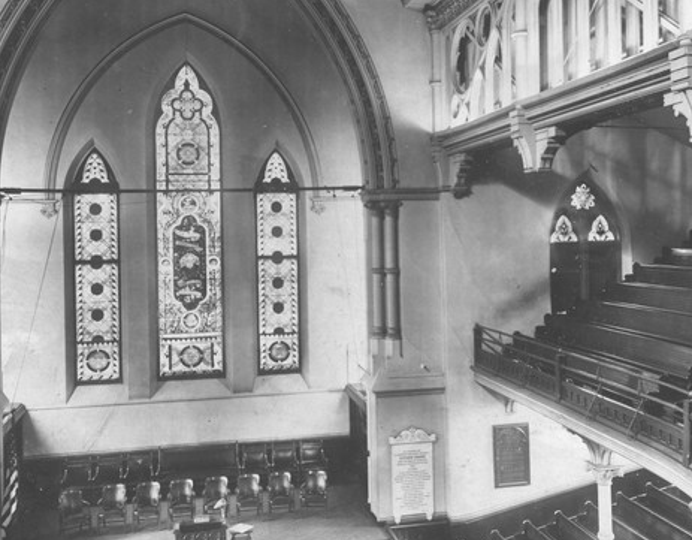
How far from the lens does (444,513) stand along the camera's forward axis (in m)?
14.5

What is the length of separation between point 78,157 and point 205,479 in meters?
6.68

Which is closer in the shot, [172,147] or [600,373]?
[600,373]

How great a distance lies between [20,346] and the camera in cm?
1644

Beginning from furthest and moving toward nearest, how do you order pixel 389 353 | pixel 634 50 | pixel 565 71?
1. pixel 389 353
2. pixel 565 71
3. pixel 634 50

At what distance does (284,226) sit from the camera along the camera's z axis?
1761 cm

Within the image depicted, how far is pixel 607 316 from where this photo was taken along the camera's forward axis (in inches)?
524

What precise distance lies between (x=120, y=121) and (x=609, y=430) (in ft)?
37.1

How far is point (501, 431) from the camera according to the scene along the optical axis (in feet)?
48.3

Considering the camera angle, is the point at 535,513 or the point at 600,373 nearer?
the point at 600,373

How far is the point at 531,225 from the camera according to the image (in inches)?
583

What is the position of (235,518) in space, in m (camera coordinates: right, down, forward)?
(-1.89, 4.23, 14.80)

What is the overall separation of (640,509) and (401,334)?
4808 millimetres

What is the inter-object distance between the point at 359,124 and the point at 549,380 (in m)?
5.45

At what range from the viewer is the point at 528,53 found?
1070 centimetres

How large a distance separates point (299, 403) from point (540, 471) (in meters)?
5.06

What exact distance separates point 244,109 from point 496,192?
18.8 feet

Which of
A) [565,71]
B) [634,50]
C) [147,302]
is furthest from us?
[147,302]

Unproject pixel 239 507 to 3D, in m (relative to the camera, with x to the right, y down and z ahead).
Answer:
(-1.86, 4.18, 15.24)

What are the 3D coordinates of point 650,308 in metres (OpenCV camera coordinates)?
(4.51, 0.57, 12.34)

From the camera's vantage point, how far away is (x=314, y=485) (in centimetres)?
1502

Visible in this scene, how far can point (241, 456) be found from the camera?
16.6m
